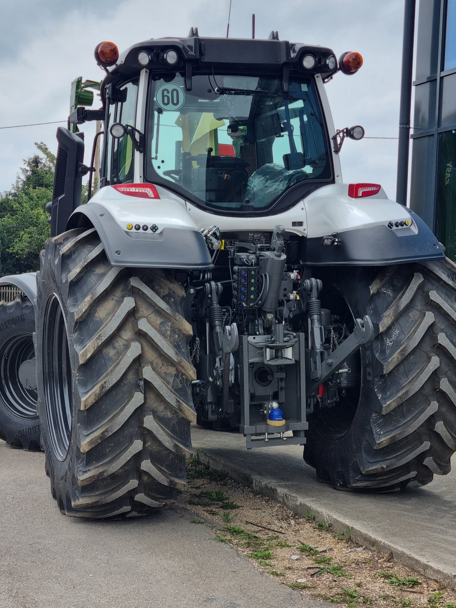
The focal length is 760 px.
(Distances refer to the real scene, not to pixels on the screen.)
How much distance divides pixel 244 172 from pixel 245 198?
7.6 inches

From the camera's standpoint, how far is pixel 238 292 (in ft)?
14.8

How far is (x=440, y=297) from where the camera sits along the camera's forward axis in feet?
15.1

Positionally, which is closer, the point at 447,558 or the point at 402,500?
the point at 447,558

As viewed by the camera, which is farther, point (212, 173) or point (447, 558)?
point (212, 173)

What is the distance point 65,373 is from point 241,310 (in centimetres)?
141

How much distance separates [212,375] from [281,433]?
55 centimetres

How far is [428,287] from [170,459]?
1.86m

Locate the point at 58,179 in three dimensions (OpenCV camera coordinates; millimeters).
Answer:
(-1352, -990, 6080)

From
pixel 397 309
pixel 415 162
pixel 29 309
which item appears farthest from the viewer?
pixel 415 162

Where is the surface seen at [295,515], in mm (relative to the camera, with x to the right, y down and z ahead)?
(422, 1325, 4758)

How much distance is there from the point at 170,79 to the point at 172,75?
3 centimetres

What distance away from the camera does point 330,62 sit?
5.21m

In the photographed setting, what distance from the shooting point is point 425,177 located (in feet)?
30.0

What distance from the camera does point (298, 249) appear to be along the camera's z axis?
5.06 metres

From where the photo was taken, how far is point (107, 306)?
4.10 metres

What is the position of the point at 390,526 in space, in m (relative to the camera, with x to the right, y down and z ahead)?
(0.91, 1.25, 4.27)

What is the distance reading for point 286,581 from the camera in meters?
3.70

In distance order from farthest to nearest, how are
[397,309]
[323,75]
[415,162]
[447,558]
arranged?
[415,162] > [323,75] > [397,309] > [447,558]

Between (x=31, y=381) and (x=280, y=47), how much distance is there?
11.9 ft

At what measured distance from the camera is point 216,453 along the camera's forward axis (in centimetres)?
625

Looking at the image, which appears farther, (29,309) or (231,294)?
(29,309)

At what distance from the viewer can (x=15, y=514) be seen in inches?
182
